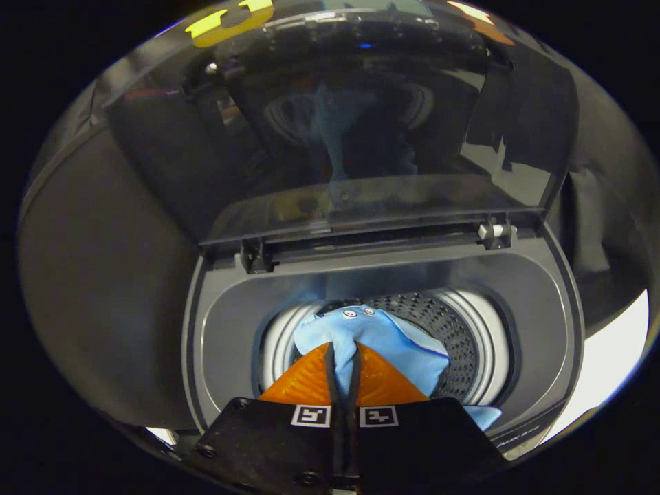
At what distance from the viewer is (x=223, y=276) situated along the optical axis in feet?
0.746

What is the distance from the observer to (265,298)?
0.232 metres

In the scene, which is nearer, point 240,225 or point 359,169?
point 359,169

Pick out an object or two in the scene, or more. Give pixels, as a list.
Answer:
- hinged tinted transparent lid (376, 138)
- perforated steel drum (445, 324)
- light blue cloth garment (397, 343)
- dark grey top-loading washing machine (224, 324)

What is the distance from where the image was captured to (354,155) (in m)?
0.159

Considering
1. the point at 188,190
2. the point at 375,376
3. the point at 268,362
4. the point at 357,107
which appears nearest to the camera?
the point at 375,376

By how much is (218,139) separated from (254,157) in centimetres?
3.5

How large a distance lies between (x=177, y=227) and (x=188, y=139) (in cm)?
11.7

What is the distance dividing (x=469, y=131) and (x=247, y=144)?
16.8 centimetres

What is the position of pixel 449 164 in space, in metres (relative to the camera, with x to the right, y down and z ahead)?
(0.097, -0.081, 0.156)

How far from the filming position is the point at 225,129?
131 millimetres

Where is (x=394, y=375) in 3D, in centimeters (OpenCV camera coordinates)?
(3.0, 7.2, 9.0)

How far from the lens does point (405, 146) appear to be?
0.483ft

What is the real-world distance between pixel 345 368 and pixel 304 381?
0.026 m

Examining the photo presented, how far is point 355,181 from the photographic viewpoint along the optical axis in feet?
0.590

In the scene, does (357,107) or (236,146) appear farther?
(236,146)

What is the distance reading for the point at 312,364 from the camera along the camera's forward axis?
0.103 metres

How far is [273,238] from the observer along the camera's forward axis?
22.8 cm
